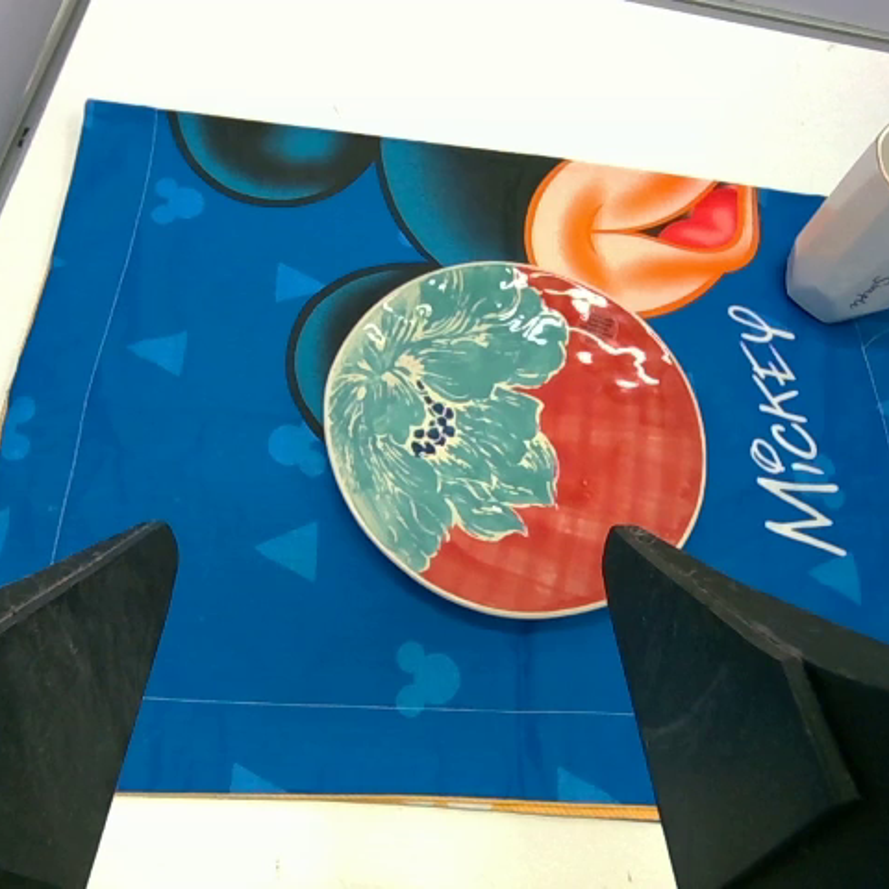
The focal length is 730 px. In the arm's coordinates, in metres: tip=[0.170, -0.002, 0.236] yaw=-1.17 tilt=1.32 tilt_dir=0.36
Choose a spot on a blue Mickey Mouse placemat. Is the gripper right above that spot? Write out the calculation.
Blue Mickey Mouse placemat: at (225, 249)
Spot straight below the gripper: (346, 684)
Gap right in the image ≈ -0.088 m
Gap up in the image ≈ 0.260 m
Image right, in the arm's axes = (cos(yaw), sin(yaw)) = (cos(-1.17), sin(-1.17)) = (0.390, -0.921)
Image up, in the arm's axes = (-sin(yaw), cos(yaw)) = (0.921, 0.390)
Move = gap right × image right + gap up × image up = -0.088 × (0.390, -0.921) + 0.260 × (0.921, 0.390) = (0.205, 0.182) m
Goal = tip + move = (0.170, -0.002) + (0.205, 0.182) = (0.375, 0.180) m
Distance to move = √(0.205² + 0.182²) = 0.274 m
Lined up (within 0.02 m)? 0.274 ≥ 0.02, so no
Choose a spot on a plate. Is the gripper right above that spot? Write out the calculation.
Plate: at (512, 417)
Spot straight below the gripper: (346, 684)
Gap right in the image ≈ 0.089 m
Gap up in the image ≈ 0.149 m
Image right, in the arm's axes = (cos(yaw), sin(yaw)) = (cos(-1.17), sin(-1.17)) = (0.390, -0.921)
Image up, in the arm's axes = (-sin(yaw), cos(yaw)) = (0.921, 0.390)
Move = gap right × image right + gap up × image up = 0.089 × (0.390, -0.921) + 0.149 × (0.921, 0.390) = (0.172, -0.024) m
Goal = tip + move = (0.170, -0.002) + (0.172, -0.024) = (0.342, -0.026) m
Distance to move = √(0.172² + (-0.024)²) = 0.174 m
Lined up (within 0.02 m)? 0.174 ≥ 0.02, so no
